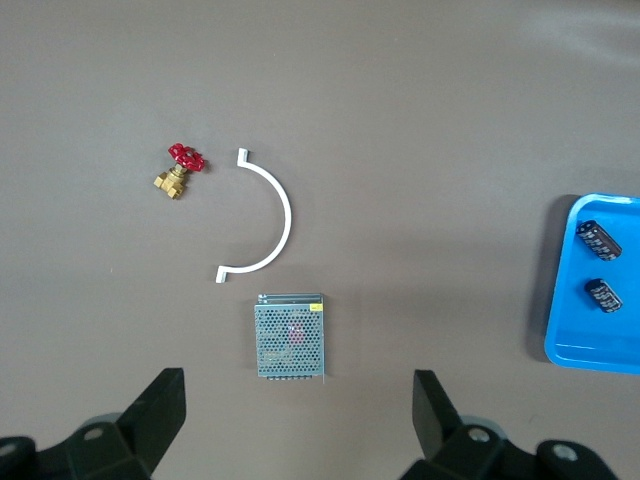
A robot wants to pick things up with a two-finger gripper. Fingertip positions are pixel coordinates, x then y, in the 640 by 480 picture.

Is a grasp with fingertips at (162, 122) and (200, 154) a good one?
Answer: No

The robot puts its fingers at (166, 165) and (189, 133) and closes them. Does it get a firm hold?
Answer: Yes

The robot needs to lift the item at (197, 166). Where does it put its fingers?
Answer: [[177, 172], [200, 146]]

